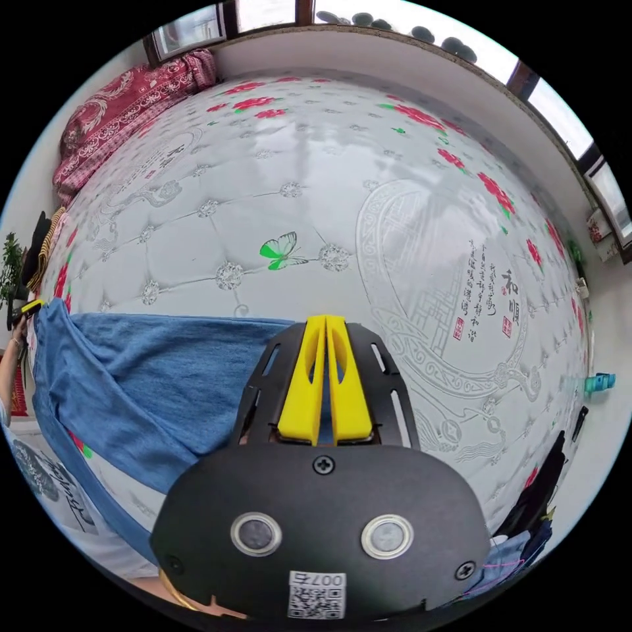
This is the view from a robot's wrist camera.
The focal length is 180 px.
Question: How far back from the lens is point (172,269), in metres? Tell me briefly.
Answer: I'd say 0.151 metres.

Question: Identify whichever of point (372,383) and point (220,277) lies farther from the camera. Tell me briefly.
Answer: Point (220,277) is farther.

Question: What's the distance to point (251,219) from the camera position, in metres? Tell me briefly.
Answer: It's 0.163 metres away.

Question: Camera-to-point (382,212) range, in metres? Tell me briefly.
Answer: It's about 0.173 metres away.

